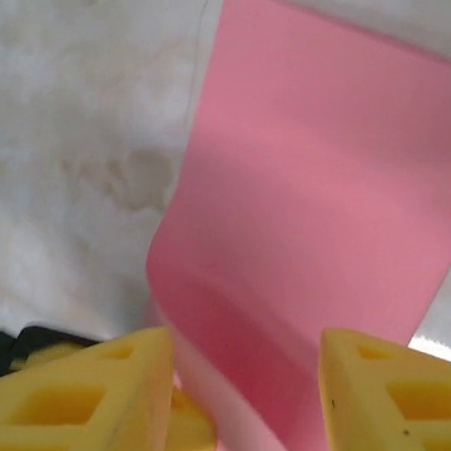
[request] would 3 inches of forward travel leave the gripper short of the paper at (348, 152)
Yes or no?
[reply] no
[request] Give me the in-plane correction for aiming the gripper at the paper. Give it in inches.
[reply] 1.1 inches to the right and 0.6 inches up in the gripper's frame.
